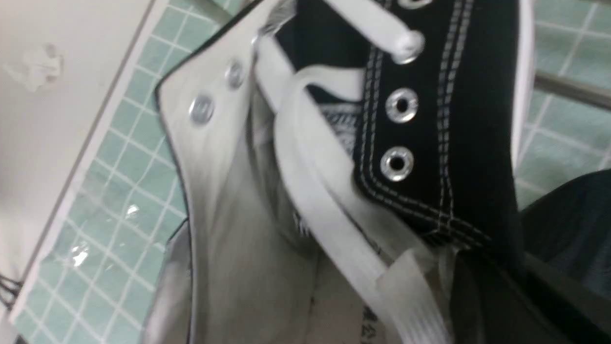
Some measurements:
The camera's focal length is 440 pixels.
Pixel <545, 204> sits 302 mm from the camera.
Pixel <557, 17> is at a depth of 337 mm.
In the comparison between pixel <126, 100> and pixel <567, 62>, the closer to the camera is pixel <567, 62>.
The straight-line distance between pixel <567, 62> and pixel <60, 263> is 570 mm.
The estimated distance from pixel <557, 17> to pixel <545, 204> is 147 mm.
